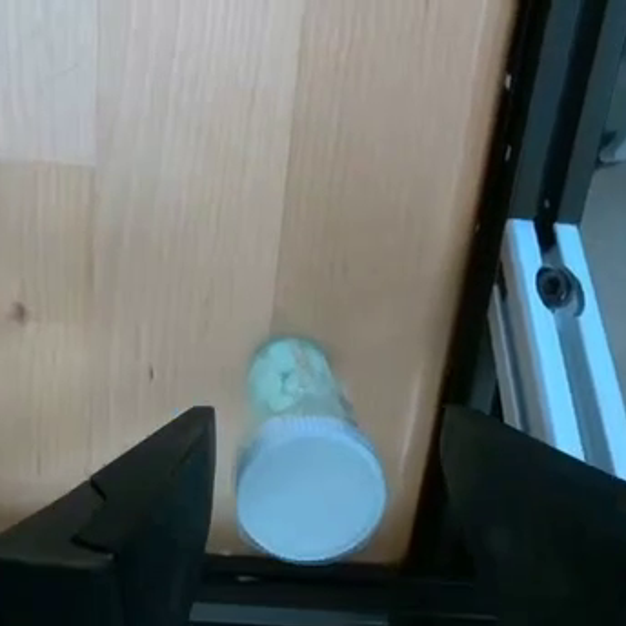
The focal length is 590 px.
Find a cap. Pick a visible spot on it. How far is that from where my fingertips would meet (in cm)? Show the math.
Where the fingertips would meet: at (325, 435), depth ≈ 11.0 cm
Cap: at (312, 488), depth ≈ 10.1 cm
Ahead = object depth - fingertip depth = 10.1 - 11.0 = -0.9 cm
Right of the fingertips ≈ -0.3 cm
Down from the fingertips ≈ 0.8 cm
Distance = √(ahead² + right² + down²) = √((-0.9)² + (-0.3)² + 0.8²) = 1.2 cm
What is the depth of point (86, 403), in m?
0.161
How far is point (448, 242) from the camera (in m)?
0.153
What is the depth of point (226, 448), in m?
0.166
